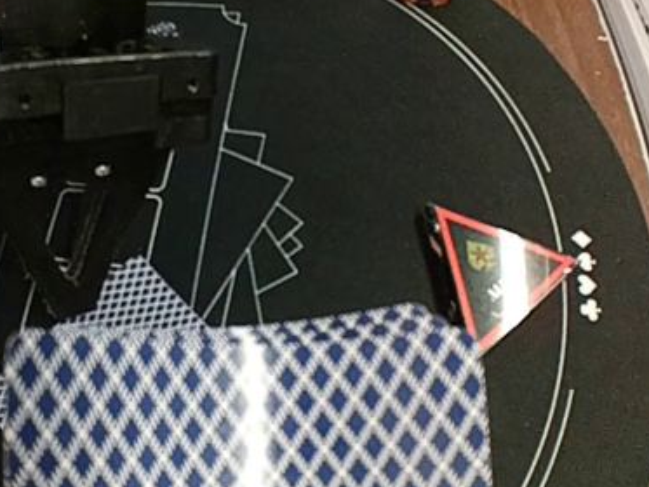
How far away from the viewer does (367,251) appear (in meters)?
0.23

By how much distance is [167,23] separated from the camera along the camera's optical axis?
281 millimetres

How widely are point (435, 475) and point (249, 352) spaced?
0.087 ft

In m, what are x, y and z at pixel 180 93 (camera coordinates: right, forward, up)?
(-0.038, 0.147, 0.040)

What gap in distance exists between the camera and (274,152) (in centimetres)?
24.7

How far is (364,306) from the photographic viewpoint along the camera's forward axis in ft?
0.72

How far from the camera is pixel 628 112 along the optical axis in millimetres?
280

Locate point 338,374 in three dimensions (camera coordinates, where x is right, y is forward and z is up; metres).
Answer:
(0.002, 0.067, -0.015)

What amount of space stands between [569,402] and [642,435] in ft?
0.12

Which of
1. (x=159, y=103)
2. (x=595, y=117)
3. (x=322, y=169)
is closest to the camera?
(x=159, y=103)

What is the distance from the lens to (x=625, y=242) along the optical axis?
0.24 metres

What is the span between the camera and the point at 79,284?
0.20 m

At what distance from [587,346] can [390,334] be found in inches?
7.07

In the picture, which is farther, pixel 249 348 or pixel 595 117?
pixel 595 117

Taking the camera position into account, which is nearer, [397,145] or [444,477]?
[444,477]

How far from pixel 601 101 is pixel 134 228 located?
239mm

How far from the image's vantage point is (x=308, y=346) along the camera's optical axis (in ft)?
0.22

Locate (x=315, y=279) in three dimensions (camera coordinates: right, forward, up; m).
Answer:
(-0.003, 0.222, -0.014)

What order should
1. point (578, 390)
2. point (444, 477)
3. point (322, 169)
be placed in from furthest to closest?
point (322, 169)
point (578, 390)
point (444, 477)

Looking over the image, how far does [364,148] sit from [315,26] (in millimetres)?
79

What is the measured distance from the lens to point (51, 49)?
0.14 m

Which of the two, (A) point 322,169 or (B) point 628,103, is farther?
(B) point 628,103

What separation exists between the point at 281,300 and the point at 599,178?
0.523 ft
